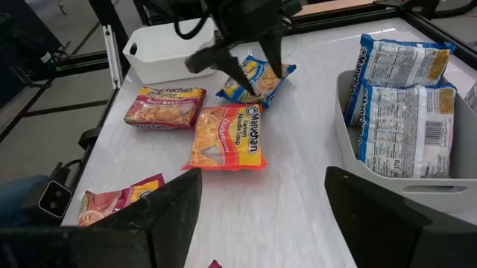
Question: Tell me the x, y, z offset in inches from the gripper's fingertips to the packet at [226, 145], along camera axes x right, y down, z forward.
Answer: (-1.2, -0.1, 9.9)

